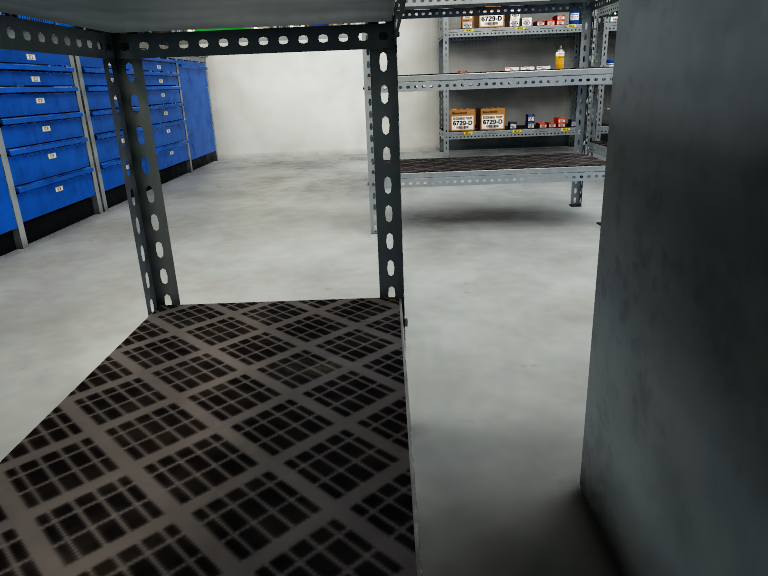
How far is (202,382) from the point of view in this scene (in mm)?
730

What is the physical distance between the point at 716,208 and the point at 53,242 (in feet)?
8.773

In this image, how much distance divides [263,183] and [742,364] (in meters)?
3.706

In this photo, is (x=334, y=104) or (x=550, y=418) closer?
(x=550, y=418)

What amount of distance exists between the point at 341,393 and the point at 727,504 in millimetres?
393

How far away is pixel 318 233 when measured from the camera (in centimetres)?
252.7

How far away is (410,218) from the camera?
2.739 metres

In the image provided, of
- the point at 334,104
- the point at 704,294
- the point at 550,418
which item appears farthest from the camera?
the point at 334,104

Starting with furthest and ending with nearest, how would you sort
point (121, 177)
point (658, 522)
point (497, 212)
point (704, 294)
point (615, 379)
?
1. point (121, 177)
2. point (497, 212)
3. point (615, 379)
4. point (658, 522)
5. point (704, 294)

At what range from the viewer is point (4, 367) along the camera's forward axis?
1381mm

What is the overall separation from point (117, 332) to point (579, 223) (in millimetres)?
1845

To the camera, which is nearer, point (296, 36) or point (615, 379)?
point (615, 379)

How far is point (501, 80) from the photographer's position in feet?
7.494

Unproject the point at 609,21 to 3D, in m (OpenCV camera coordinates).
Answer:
(1.772, -2.094, 4.672)

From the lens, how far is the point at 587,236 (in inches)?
90.87

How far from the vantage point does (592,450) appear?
0.837 m

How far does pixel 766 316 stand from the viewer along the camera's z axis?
1.430 feet

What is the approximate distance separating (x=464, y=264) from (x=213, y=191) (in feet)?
7.242

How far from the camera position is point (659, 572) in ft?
2.077

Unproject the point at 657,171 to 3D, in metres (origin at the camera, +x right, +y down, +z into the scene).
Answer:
(0.278, -0.118, 0.604)

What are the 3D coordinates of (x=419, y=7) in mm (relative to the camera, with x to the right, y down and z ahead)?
(152, -1200, 2543)

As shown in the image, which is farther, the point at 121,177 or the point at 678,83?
the point at 121,177

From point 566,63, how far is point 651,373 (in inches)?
202.01
